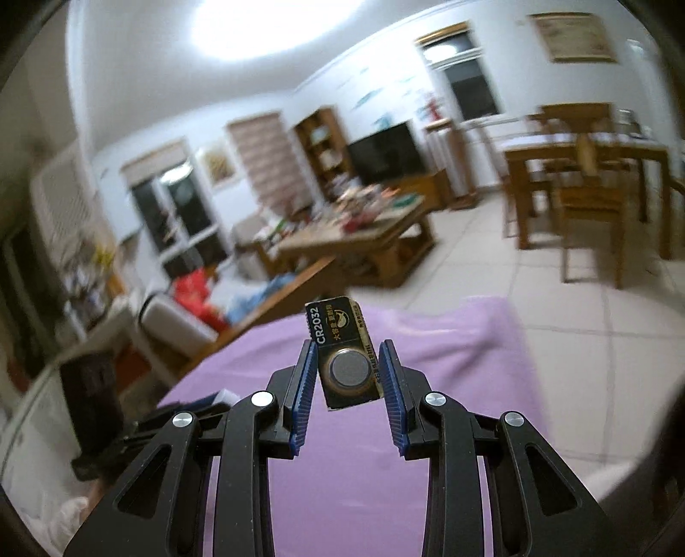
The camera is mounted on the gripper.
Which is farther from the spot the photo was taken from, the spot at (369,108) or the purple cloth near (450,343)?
spot at (369,108)

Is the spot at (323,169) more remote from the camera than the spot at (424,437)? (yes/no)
yes

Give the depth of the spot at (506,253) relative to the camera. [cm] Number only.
172

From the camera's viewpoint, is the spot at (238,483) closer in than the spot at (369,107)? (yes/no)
yes

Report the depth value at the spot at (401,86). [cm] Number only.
286

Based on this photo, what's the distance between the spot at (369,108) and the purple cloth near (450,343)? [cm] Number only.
417

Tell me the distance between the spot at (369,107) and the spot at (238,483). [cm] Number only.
433

